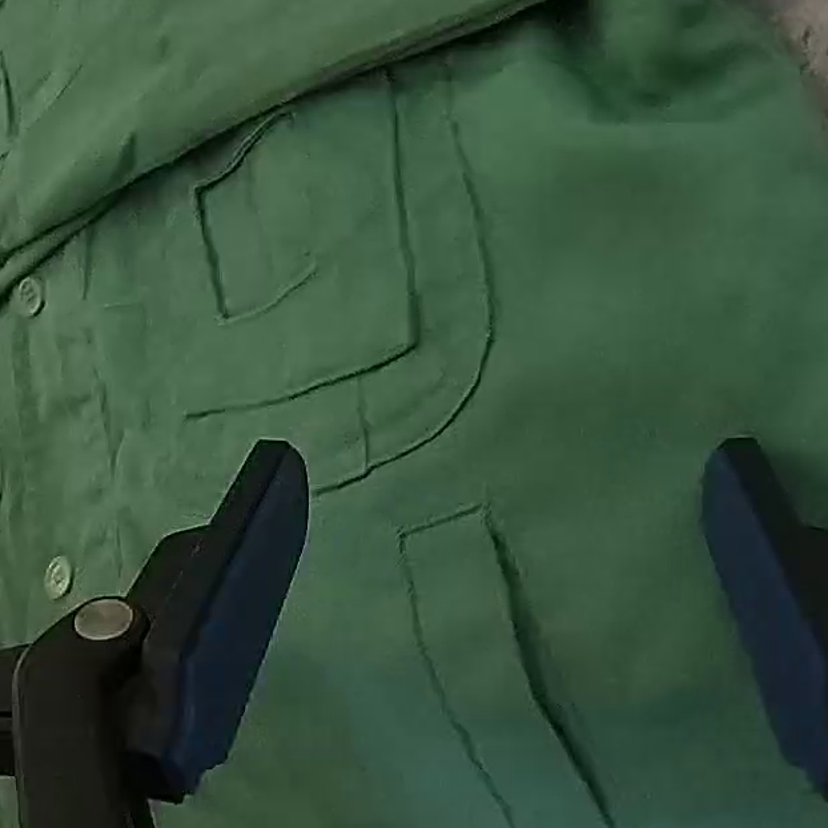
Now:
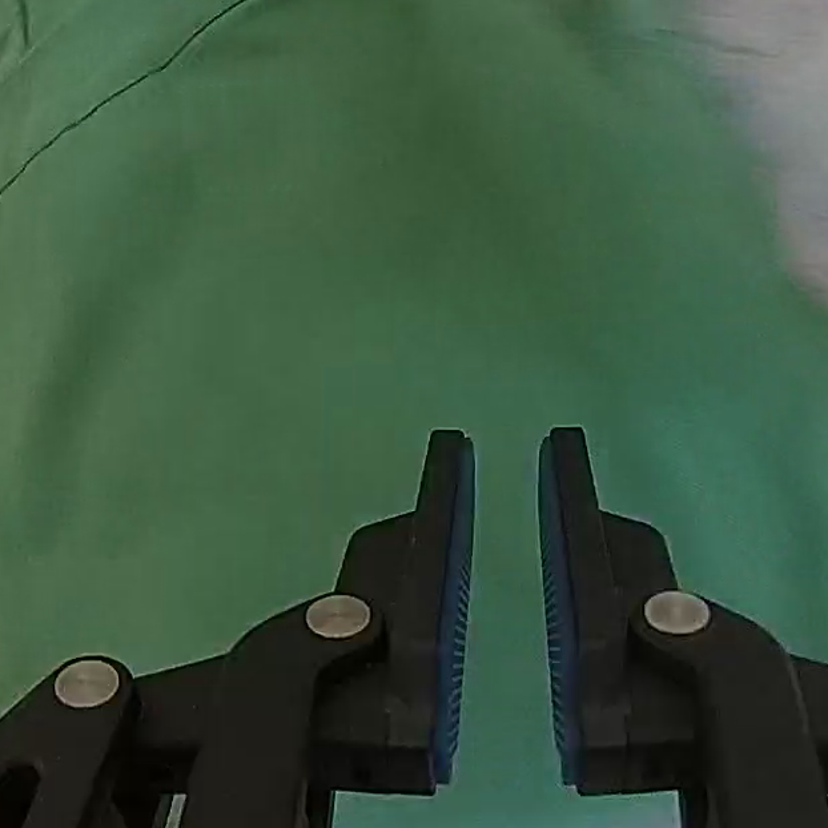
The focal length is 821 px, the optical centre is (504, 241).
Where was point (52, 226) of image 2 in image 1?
out of view
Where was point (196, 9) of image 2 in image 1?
out of view
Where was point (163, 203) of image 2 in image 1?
out of view
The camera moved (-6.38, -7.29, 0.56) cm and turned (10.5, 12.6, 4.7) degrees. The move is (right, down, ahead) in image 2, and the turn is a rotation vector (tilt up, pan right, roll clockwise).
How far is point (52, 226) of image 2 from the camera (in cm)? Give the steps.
Match in image 1: out of view, so can't triangulate
Depth ≈ 23.0 cm
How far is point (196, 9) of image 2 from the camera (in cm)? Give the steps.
Match in image 1: out of view, so can't triangulate
Depth ≈ 21.8 cm
